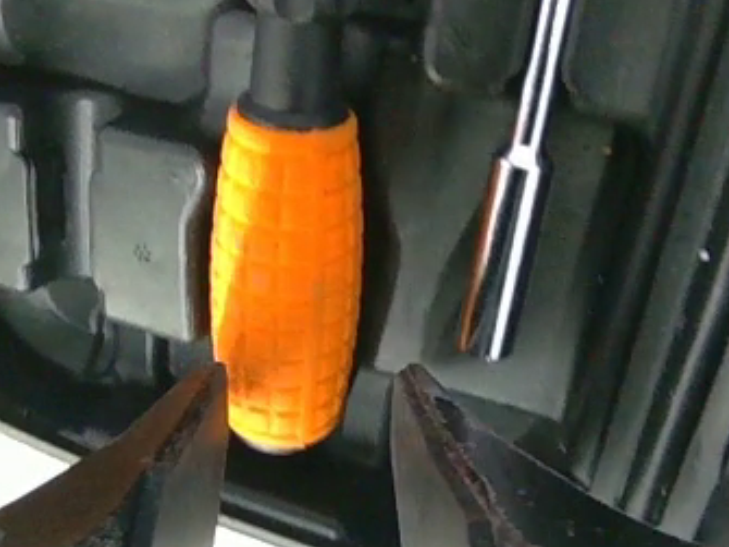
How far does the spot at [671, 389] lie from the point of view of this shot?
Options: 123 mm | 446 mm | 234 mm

123 mm

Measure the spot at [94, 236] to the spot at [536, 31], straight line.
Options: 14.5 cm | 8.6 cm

8.6 cm

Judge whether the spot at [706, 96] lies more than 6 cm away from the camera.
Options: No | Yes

Yes

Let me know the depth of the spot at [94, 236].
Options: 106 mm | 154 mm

154 mm

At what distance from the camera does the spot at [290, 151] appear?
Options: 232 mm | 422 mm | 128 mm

128 mm

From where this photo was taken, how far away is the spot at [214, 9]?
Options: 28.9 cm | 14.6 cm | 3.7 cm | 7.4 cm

14.6 cm

